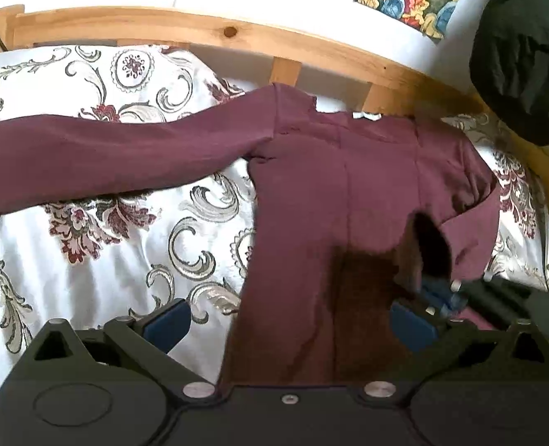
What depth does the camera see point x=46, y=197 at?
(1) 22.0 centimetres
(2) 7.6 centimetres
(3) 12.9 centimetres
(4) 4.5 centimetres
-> (1) 22.0 centimetres
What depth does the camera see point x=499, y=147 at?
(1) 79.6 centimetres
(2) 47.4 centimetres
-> (2) 47.4 centimetres
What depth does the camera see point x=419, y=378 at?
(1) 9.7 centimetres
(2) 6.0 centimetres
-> (2) 6.0 centimetres
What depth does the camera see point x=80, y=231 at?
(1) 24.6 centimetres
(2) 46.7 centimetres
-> (1) 24.6 centimetres
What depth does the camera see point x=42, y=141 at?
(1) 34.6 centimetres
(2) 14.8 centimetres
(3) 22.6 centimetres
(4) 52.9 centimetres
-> (3) 22.6 centimetres
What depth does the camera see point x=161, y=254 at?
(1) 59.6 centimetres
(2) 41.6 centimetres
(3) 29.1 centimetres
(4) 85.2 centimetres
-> (3) 29.1 centimetres
